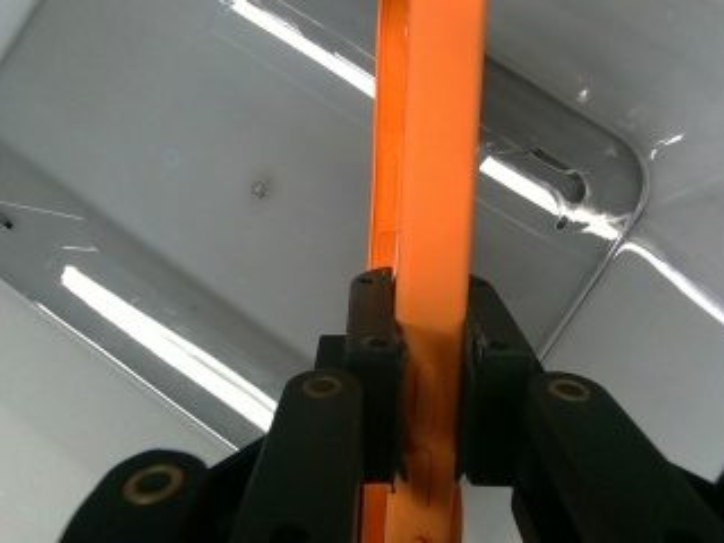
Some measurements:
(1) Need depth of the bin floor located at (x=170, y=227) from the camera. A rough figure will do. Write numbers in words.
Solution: eighteen centimetres
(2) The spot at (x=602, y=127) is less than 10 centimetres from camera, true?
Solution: no
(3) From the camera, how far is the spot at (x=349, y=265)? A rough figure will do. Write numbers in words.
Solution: seventeen centimetres
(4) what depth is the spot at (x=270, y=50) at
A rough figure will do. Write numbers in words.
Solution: seventeen centimetres
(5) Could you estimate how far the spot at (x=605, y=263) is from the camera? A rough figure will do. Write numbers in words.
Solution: sixteen centimetres
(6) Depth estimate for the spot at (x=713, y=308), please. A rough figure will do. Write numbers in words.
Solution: sixteen centimetres
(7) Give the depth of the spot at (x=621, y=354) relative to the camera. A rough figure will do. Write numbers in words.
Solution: sixteen centimetres
